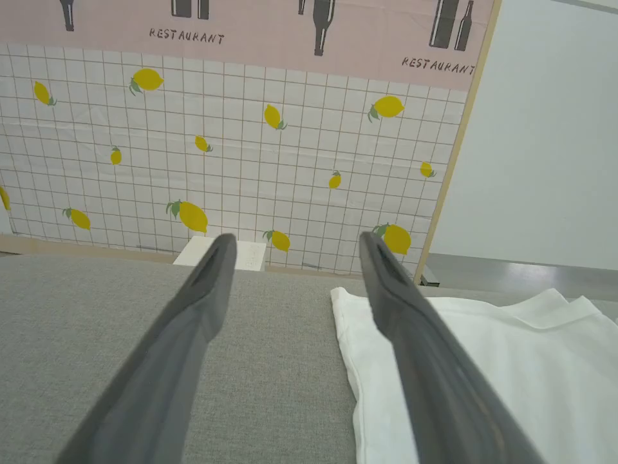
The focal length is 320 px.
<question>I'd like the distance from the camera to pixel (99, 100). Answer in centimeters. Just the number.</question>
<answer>75.9</answer>
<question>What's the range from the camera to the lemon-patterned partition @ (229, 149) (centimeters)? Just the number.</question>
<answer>82.7</answer>
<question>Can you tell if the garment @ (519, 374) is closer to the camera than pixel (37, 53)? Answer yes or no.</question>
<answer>Yes</answer>
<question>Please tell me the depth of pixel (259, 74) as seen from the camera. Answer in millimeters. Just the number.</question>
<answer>749</answer>
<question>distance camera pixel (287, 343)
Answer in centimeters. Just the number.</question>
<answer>30.0</answer>
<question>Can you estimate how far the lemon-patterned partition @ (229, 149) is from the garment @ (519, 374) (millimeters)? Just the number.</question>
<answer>750</answer>
